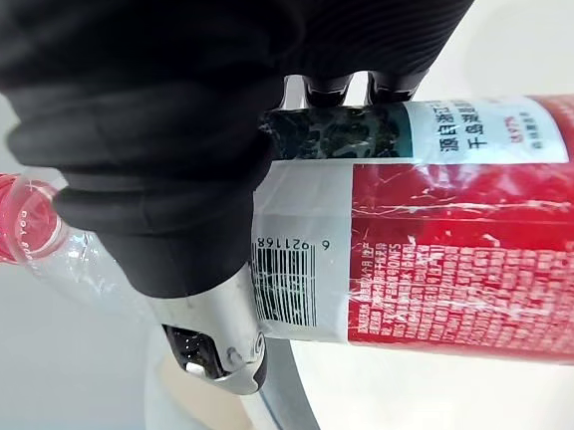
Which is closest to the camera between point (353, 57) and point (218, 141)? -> point (218, 141)
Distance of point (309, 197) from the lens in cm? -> 8.0
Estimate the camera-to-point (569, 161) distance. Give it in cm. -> 7.3
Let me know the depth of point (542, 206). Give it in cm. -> 7.2
